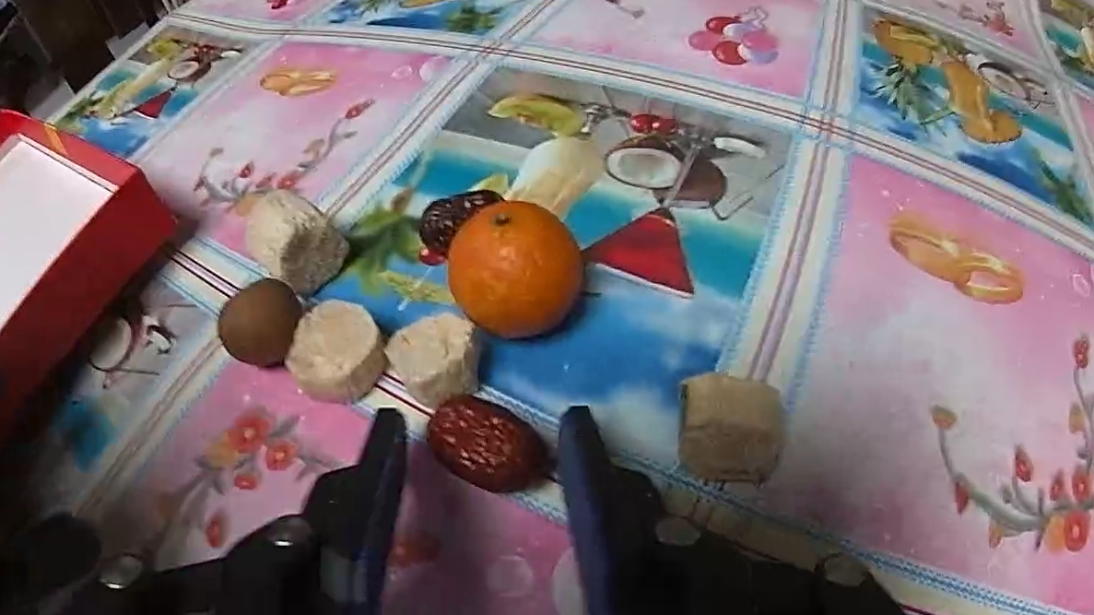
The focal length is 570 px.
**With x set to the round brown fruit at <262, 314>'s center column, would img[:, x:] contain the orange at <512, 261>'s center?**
Yes

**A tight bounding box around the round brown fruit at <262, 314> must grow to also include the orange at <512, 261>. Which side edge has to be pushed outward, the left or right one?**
Right

